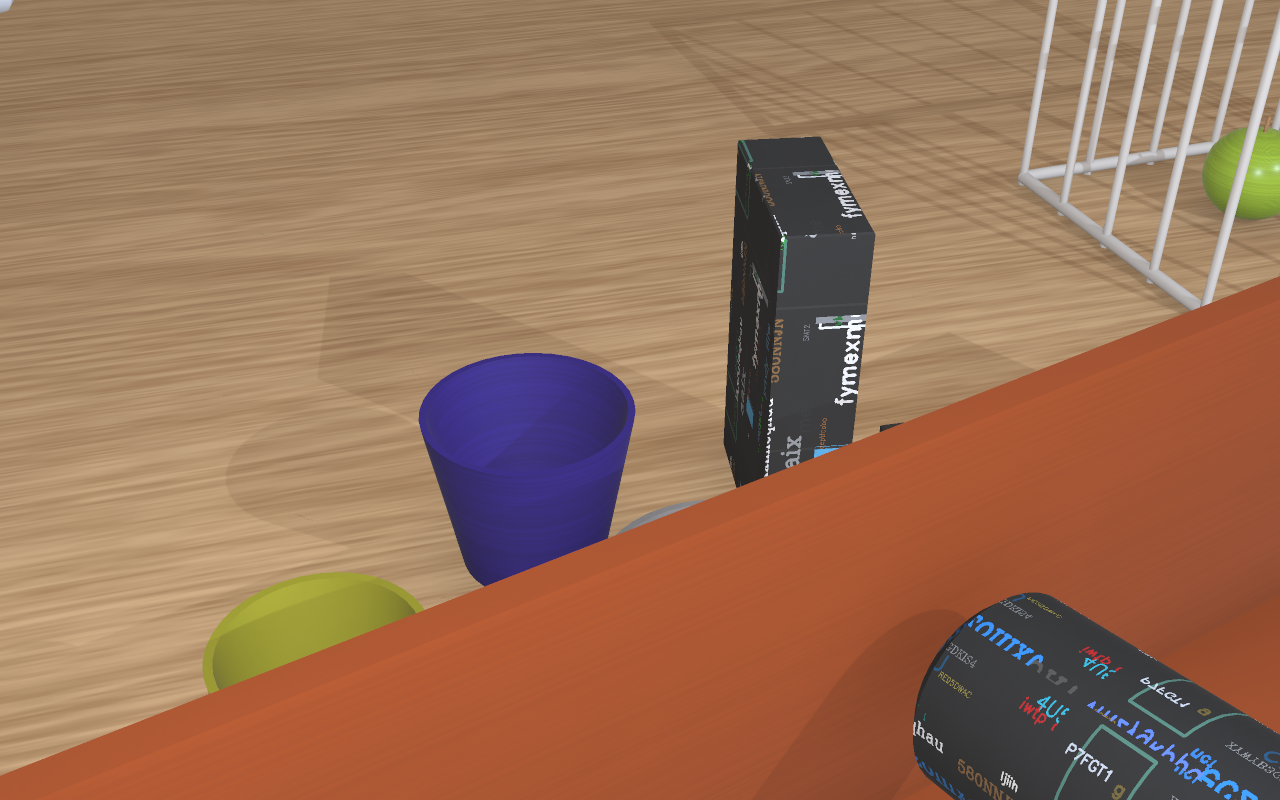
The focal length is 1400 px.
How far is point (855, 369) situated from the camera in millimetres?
569

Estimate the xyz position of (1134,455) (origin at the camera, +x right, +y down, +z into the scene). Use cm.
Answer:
(16.9, 1.9, 47.9)

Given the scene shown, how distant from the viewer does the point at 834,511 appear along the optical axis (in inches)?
15.87

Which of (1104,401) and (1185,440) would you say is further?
(1185,440)

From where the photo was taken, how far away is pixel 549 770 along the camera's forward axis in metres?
0.391

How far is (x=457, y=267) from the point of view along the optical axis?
2.782 ft

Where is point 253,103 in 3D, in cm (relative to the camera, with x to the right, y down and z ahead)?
(-29.3, -22.4, 105.8)

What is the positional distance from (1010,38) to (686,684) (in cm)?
92.0

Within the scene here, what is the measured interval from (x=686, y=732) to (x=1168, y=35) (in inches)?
38.54

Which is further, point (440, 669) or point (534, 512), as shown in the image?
point (534, 512)

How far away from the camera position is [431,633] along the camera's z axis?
343 millimetres

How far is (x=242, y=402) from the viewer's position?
72.7cm

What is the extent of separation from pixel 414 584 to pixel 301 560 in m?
0.055

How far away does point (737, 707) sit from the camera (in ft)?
1.395

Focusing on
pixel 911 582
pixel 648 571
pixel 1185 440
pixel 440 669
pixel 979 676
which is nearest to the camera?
pixel 440 669

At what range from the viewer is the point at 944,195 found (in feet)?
3.062

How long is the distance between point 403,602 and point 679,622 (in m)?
0.111

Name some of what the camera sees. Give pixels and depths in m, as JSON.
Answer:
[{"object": "cup", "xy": [527, 435], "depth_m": 0.638}]
